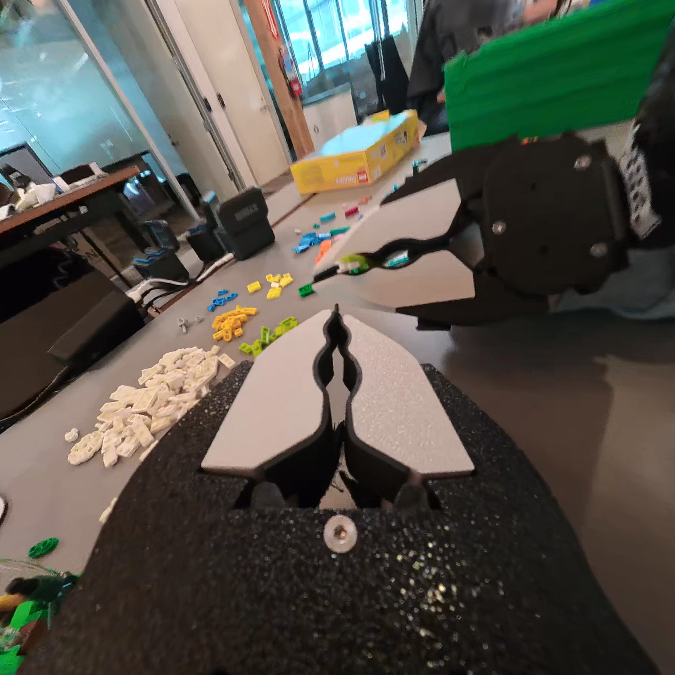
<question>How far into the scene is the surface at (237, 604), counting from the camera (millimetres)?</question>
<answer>Somewhere near 41mm.</answer>
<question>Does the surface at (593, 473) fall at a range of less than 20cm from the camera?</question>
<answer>Yep</answer>
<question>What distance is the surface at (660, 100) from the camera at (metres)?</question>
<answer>The surface at (660, 100) sits about 0.074m away.</answer>
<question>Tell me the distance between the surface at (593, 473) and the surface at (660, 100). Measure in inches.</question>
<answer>Somewhere around 5.5in.</answer>
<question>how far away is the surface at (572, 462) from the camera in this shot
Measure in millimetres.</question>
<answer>136mm or so.</answer>
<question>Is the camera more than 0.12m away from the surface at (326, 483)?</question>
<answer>Yep</answer>
